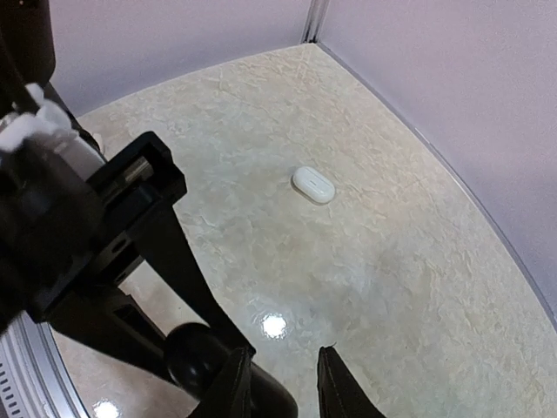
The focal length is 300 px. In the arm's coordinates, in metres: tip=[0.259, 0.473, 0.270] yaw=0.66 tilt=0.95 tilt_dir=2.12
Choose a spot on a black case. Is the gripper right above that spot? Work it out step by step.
Black case: pixel (192, 355)
Going straight down, the gripper lands at: (249, 360)
Gap right in the image ≈ -0.032 m
Gap up in the image ≈ 0.001 m
Image right, in the arm's axes = (cos(yaw), sin(yaw)) = (cos(0.66), sin(0.66)) = (0.790, 0.613)
Image up, in the arm's axes = (-sin(yaw), cos(yaw)) = (-0.613, 0.790)
Move = gap right × image right + gap up × image up = -0.032 × (0.790, 0.613) + 0.001 × (-0.613, 0.790) = (-0.026, -0.019) m
New position = tip + move = (0.259, 0.473) + (-0.026, -0.019) = (0.233, 0.454) m
Length of the move = √((-0.026)² + (-0.019)²) = 0.032 m
Lined up (within 0.02 m)? 0.032 ≥ 0.02, so no
